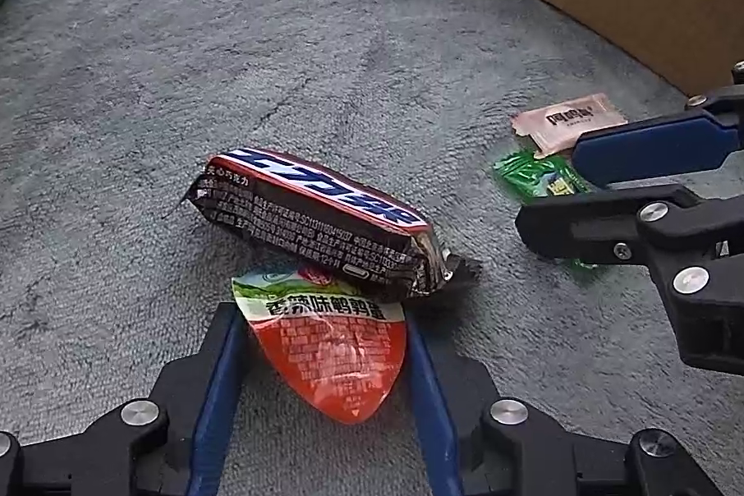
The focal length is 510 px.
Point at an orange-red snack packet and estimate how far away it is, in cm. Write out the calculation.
Location: (335, 356)
Endpoints: (241, 313), (399, 374)
Apparent span = √((399 − 241)² + (374 − 313)²) = 169 px
True span ≈ 3.5 cm
Depth = focal length × true span ÷ apparent span = 510 × 3.5 ÷ 169 = 10.6 cm
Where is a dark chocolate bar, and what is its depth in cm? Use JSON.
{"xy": [319, 225], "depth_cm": 11.4}
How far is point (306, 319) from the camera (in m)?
0.10
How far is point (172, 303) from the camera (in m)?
0.13
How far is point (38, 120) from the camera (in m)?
0.17
